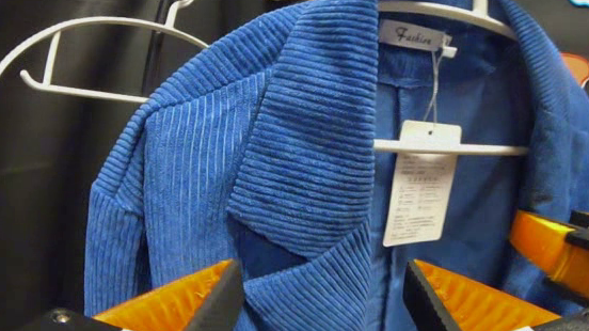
**Question:** Could you estimate how far the paper tag at x=417, y=186 is from the camera (inches)?
**Answer:** 8.2 inches

**Question:** Work out whether the spot at pixel x=333, y=249 or the collar label at x=411, y=36 is the more distant one.
**Answer:** the collar label at x=411, y=36

**Question:** Camera distance of the blue corduroy jacket at x=288, y=159 (inches)?
**Answer:** 5.5 inches

**Question:** Which one is deeper in the image, the spot at pixel x=252, y=220 or the spot at pixel x=402, y=265?
**Answer:** the spot at pixel x=402, y=265

